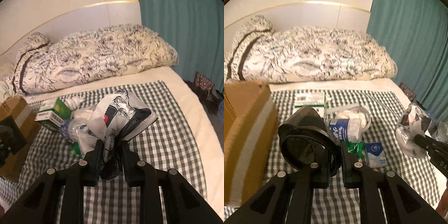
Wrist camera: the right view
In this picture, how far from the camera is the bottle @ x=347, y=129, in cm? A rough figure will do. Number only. 25
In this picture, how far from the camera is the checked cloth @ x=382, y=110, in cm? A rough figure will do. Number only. 41
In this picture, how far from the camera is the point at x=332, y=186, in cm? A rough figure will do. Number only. 21
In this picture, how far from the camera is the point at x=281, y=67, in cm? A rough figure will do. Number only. 41
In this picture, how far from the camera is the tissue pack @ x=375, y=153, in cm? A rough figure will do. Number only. 26
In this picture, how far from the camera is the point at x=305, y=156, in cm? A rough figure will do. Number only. 12
